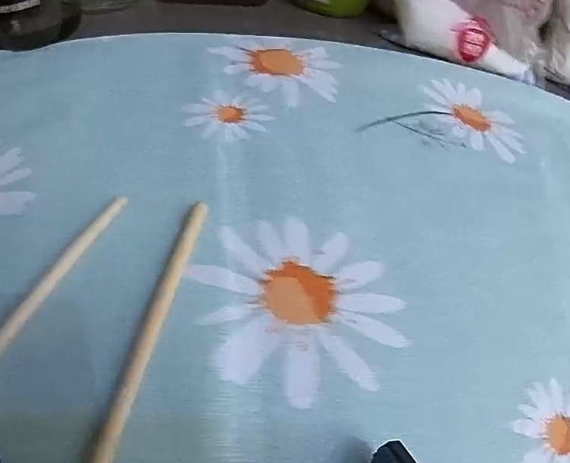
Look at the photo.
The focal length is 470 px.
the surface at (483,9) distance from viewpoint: 0.25 m.
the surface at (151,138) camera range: 0.18 m.
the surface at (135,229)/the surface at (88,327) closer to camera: The surface at (88,327).
